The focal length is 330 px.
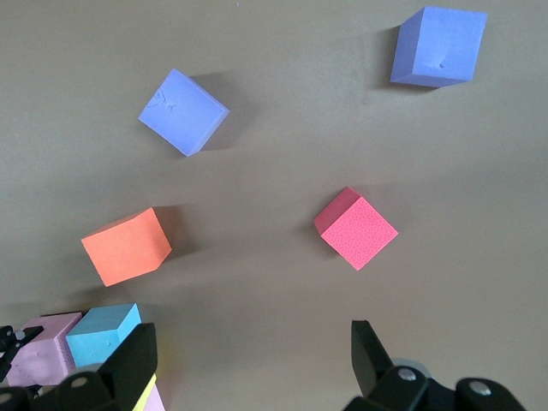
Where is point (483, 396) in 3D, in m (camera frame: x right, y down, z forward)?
(0.058, 0.053, 0.091)

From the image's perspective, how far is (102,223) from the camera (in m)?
0.407

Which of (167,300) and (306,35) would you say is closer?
(306,35)

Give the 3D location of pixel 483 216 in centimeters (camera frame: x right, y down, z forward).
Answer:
(26.1, 1.2, 41.3)

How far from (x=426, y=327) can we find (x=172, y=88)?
1.429 feet

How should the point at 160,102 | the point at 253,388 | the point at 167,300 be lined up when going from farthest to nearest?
the point at 253,388
the point at 167,300
the point at 160,102

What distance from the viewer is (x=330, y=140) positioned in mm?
387

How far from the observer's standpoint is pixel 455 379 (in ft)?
1.553

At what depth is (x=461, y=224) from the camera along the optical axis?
0.416 m

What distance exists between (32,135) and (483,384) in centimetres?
46.5

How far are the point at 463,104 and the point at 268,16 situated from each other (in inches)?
9.52

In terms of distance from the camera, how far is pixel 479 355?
1.524 feet

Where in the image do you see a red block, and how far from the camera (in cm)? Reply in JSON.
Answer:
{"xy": [356, 227], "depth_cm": 35.1}

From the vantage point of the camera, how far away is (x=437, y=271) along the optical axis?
0.431 m

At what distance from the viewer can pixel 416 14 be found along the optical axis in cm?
31.9

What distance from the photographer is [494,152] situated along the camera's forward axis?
15.51 inches

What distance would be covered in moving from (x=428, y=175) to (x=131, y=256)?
355mm

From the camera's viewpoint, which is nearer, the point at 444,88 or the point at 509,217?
the point at 444,88
